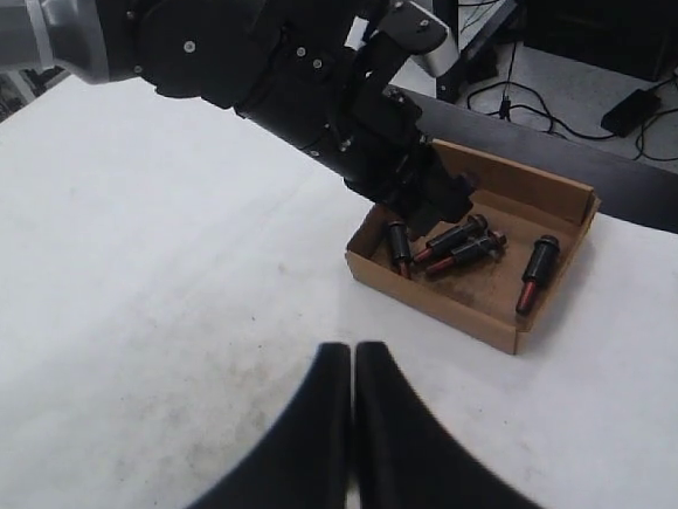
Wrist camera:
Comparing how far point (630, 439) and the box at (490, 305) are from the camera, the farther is the box at (490, 305).
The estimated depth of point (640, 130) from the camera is 59.3 inches.
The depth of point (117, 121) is 27.4 inches.
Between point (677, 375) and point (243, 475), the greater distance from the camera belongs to point (677, 375).
